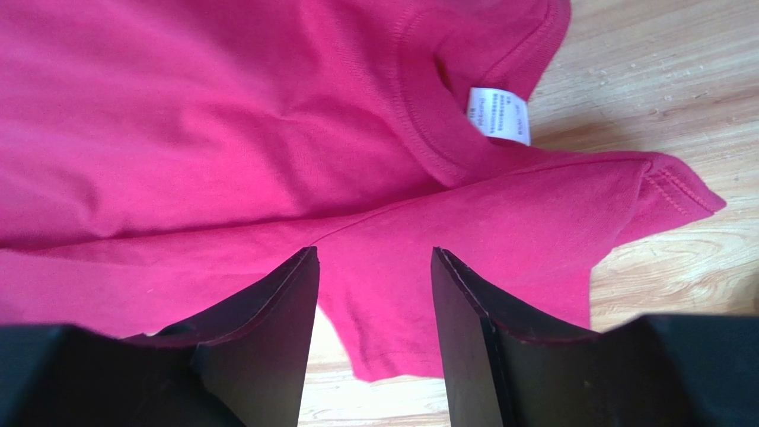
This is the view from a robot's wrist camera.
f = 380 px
the pink cloth at pixel (223, 133) from gripper fingertips	14.1 cm
